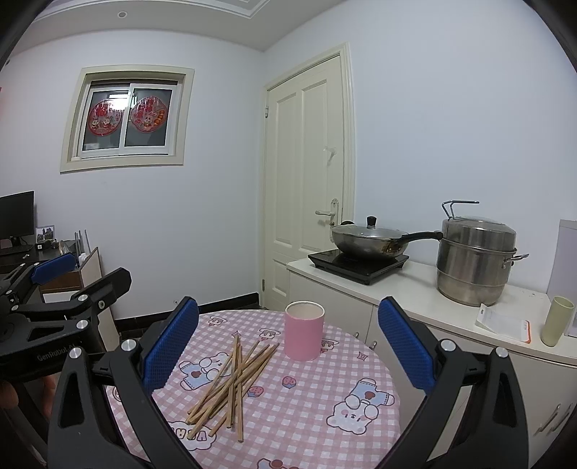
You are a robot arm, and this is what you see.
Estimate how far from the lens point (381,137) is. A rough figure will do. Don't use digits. Thirty-nine inches
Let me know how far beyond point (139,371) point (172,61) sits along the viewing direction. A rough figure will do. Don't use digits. Forty-seven inches
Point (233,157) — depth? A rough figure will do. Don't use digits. Sixty-nine inches
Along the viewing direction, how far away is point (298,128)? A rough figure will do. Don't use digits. Fifty-eight inches
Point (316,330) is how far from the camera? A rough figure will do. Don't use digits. Sixteen inches
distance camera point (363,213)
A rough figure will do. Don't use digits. Forty-five inches
